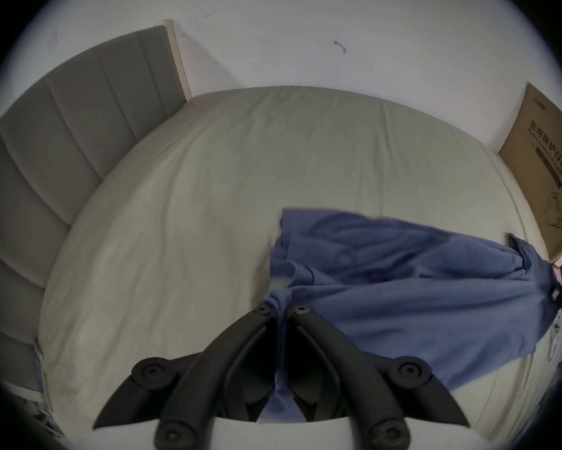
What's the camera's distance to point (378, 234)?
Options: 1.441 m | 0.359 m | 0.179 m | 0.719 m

0.179 m

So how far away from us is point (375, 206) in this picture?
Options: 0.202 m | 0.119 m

0.202 m

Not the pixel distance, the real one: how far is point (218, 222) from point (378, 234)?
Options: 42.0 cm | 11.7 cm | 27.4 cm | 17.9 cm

17.9 cm

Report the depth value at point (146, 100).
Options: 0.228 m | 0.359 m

0.359 m

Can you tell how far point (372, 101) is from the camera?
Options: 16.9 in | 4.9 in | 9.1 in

16.9 in

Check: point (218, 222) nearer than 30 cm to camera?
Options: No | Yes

Yes

